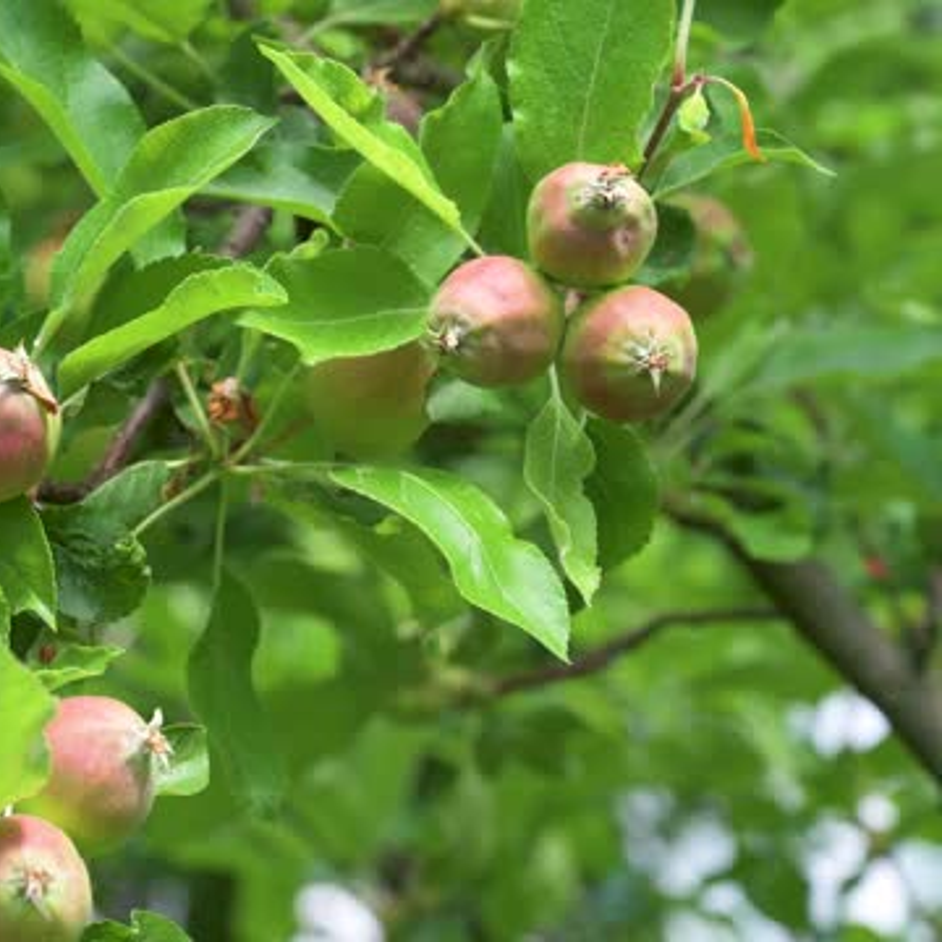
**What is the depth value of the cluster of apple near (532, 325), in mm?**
778

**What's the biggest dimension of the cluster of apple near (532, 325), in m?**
0.09

